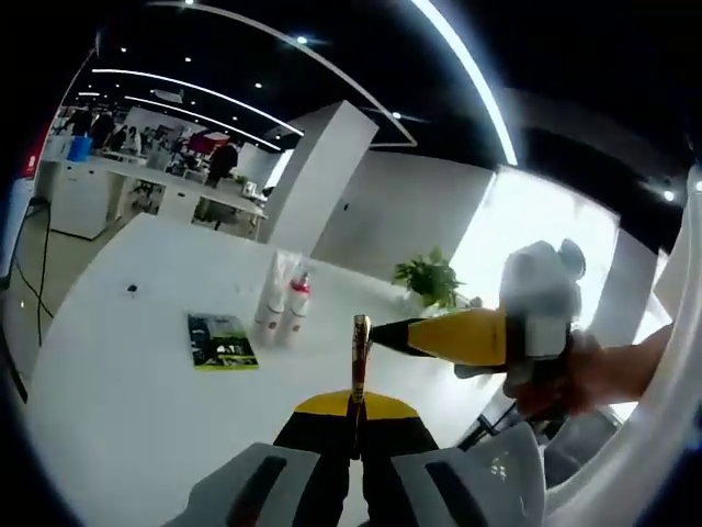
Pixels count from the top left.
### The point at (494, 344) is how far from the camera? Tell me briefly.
Roughly 10.3 cm from the viewpoint.

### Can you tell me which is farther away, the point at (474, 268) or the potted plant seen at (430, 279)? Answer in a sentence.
The point at (474, 268) is farther.

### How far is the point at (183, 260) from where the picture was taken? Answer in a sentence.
It's 53.9 cm away.

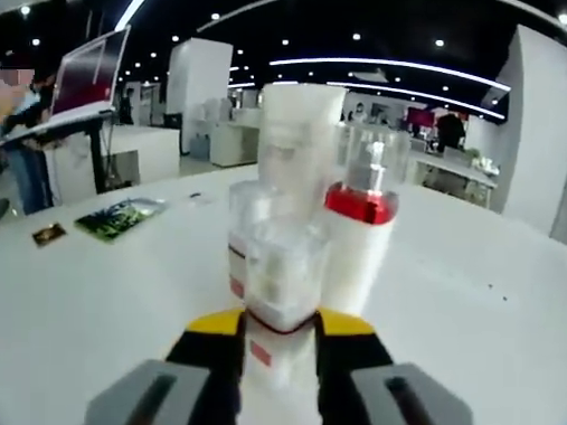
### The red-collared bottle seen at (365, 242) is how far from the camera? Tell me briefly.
Roughly 11.4 cm from the viewpoint.

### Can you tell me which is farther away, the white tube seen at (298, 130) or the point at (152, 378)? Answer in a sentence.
The white tube seen at (298, 130) is farther.

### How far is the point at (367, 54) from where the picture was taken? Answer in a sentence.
It's 396.4 cm away.

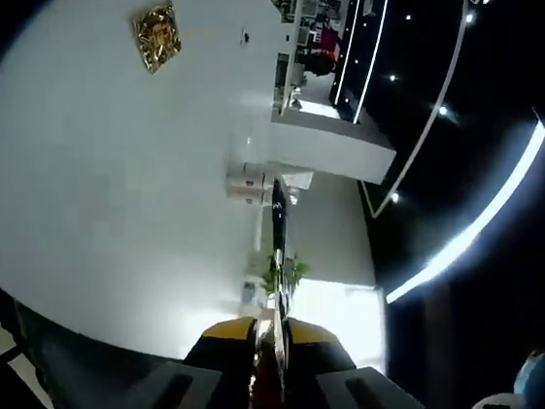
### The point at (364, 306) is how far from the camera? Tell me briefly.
Roughly 249.2 cm from the viewpoint.

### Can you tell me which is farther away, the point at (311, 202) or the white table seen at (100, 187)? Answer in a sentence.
The point at (311, 202) is farther.

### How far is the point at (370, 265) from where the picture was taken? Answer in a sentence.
It's 291.3 cm away.

